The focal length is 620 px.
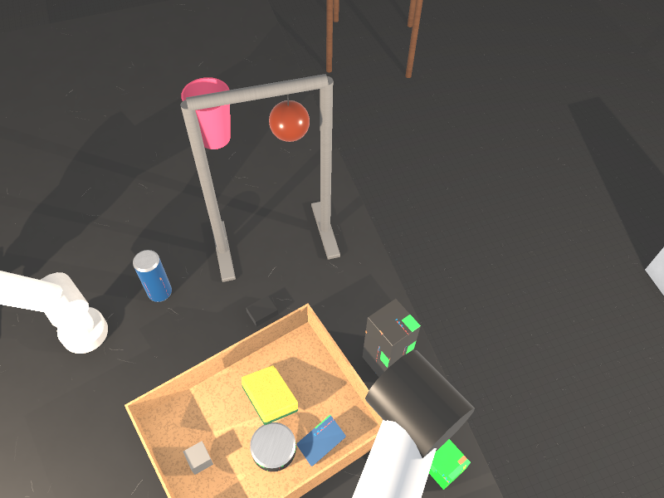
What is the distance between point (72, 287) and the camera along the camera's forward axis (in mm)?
1185

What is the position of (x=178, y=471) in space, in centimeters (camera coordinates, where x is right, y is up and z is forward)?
(-28.7, -41.4, 116.2)

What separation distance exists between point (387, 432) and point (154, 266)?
0.843m

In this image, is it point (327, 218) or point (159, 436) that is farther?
point (327, 218)

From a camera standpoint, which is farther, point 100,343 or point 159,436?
point 100,343

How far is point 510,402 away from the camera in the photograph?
2097mm

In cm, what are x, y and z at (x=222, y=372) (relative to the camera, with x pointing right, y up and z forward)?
(-22.4, -25.1, 127.0)

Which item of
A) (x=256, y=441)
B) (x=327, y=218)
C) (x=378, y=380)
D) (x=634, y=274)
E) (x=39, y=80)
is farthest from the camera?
(x=634, y=274)

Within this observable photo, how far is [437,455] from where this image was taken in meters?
1.136

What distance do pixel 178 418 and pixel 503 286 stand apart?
1.483 meters

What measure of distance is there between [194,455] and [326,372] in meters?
0.302

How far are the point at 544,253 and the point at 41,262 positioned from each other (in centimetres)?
180.3

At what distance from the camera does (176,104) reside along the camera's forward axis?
169.3cm

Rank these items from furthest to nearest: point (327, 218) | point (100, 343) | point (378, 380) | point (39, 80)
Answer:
point (39, 80) → point (327, 218) → point (100, 343) → point (378, 380)

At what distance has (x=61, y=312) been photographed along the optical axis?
3.788 ft

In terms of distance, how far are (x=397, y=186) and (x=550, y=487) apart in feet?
4.165

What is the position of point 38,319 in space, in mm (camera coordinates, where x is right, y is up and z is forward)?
(-628, -152, 1332)

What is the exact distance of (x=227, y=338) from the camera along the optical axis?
4.313ft

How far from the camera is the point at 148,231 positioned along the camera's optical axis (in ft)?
4.797

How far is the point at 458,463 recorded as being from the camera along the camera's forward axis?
44.42 inches

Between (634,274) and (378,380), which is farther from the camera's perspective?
(634,274)

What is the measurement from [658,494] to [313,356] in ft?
4.442

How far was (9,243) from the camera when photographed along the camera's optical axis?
1.438m
